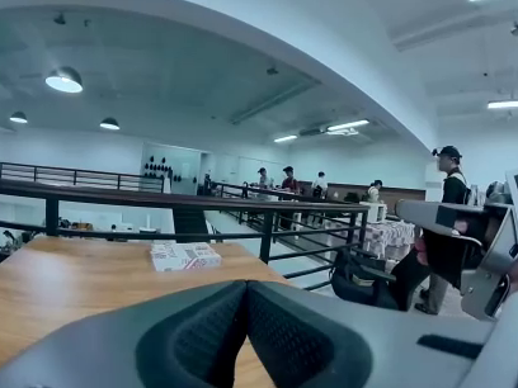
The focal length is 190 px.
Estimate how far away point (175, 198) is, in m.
1.04
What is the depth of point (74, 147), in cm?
584.5
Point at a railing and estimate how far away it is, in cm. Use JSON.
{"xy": [95, 194], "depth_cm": 85.1}
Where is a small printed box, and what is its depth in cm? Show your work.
Pixel: (184, 256)
Endpoints: (151, 257), (220, 257)
Apparent size = 220 - 151 = 69 px
Physical size ≈ 27.3 cm
Distance = focal length * physical size / apparent size = 190 * 27.3 / 69 = 75.2 cm
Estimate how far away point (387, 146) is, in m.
6.07
